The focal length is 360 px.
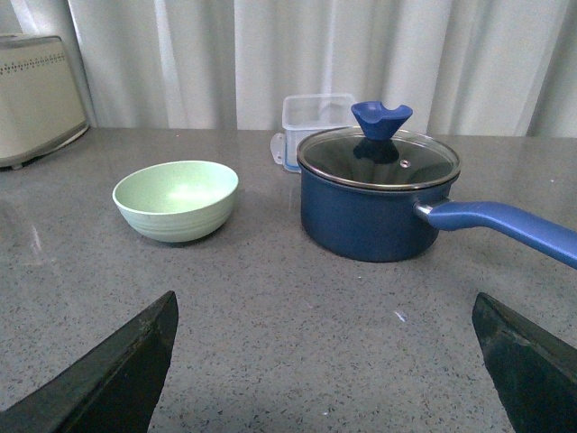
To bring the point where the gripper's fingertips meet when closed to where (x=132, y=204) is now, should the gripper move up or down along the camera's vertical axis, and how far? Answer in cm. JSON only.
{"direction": "up", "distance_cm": 4.1}

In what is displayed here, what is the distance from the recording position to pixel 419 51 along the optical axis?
64.0 centimetres

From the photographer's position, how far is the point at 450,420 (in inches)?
8.83

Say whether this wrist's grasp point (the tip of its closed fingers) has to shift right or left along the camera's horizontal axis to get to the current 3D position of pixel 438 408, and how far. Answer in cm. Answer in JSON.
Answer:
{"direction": "right", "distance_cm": 9.0}

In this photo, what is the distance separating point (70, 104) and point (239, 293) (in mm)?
588

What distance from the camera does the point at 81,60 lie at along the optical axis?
2.281 ft

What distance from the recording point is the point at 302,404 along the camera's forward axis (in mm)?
235

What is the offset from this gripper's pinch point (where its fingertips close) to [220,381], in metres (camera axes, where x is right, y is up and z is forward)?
(-0.056, -0.090, 0.150)

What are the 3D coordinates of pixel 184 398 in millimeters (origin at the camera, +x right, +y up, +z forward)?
(-70, -119, 240)

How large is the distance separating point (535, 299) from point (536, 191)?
26.2cm

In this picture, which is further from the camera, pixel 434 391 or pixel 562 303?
pixel 562 303

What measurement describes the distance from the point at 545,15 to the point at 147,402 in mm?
810

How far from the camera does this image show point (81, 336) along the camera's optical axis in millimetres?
284

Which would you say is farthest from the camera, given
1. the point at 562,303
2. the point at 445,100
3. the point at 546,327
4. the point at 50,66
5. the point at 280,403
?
the point at 445,100

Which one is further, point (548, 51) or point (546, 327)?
point (548, 51)

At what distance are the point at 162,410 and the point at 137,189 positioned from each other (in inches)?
10.13

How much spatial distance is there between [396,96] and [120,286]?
0.597 m

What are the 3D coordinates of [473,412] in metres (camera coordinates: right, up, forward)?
(0.119, -0.123, 0.229)

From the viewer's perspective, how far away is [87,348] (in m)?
0.273

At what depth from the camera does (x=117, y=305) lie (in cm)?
31.3

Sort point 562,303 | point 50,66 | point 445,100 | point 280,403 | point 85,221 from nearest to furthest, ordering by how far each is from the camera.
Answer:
point 280,403
point 562,303
point 85,221
point 50,66
point 445,100

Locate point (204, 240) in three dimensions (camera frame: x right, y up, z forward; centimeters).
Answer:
(-9.4, -2.2, 39.9)

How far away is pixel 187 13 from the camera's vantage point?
25.23 inches

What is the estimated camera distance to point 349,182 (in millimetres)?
321

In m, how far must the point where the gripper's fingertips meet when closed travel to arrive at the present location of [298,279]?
0.245

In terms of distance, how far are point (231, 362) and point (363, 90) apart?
0.592 m
